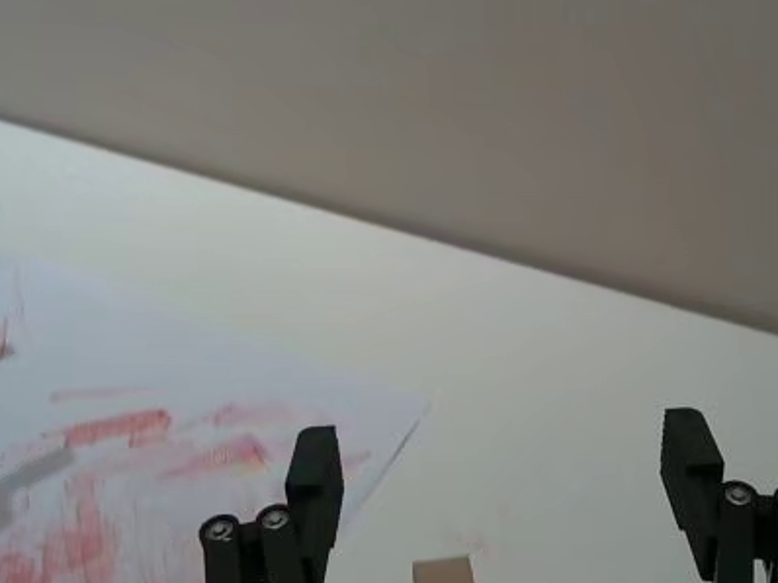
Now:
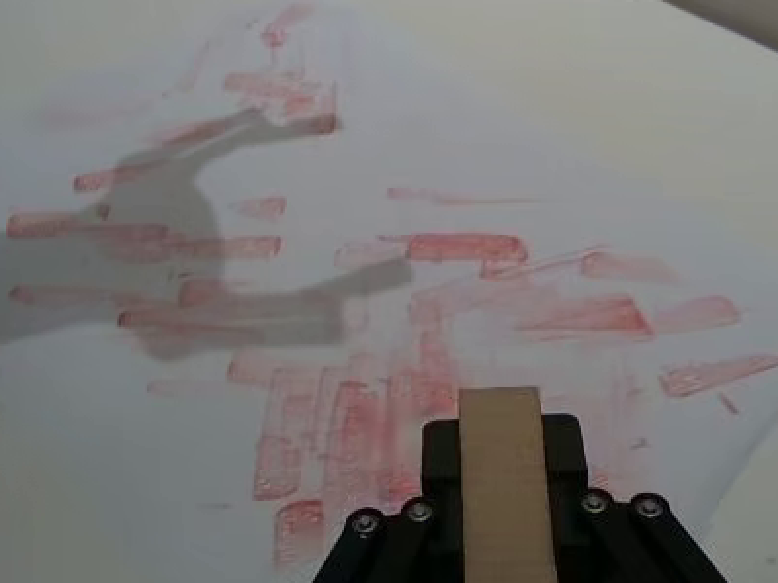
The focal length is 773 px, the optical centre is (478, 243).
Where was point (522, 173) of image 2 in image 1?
[169, 358]
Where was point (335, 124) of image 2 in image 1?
[5, 350]
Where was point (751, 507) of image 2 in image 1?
[342, 566]
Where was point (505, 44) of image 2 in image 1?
[159, 258]
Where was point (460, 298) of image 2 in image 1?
[110, 467]
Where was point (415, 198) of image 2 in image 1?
[75, 397]
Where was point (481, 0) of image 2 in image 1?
[140, 226]
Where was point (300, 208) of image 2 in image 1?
out of view
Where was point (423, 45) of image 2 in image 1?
[87, 272]
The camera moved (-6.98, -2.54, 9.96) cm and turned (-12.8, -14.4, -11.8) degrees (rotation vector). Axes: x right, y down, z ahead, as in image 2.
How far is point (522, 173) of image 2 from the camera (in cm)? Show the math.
In image 1: (169, 358)
Lens distortion: small
Corrected for the turn = (169, 358) rotated by (12.8, 14.4, 11.8) degrees = (379, 141)
Disparity in x = 379 - 522 = -143 px
Pixels from centre = 379 - 478 = -99 px
Depth = (focal length · move right - pixels from centre · move ahead) / disparity = (773 · (-6.98) - (-99) · 9.96) / (-143) = (-5395.54 - (-986.04)) / (-143) = -4409.5 / (-143) = 30.8 cm
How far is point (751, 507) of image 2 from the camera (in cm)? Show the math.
In image 1: (342, 566)
Lens distortion: small
Corrected for the turn = (342, 566) rotated by (12.8, 14.4, 11.8) degrees = (498, 362)
Disparity in x = 498 - 751 = -253 px
Pixels from centre = 498 - 478 = 20 px
Depth = (focal length · move right - pixels from centre · move ahead) / disparity = (773 · (-6.98) - 20 · 9.96) / (-253) = (-5395.54 - 199.2) / (-253) = -5594.74 / (-253) = 22.1 cm
